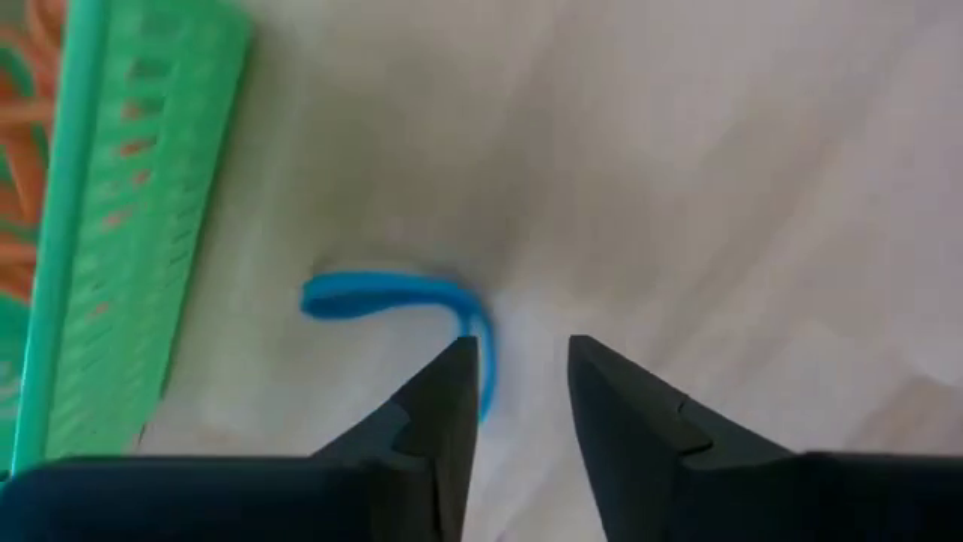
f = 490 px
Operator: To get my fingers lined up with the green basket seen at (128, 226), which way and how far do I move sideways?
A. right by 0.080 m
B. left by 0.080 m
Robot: B.
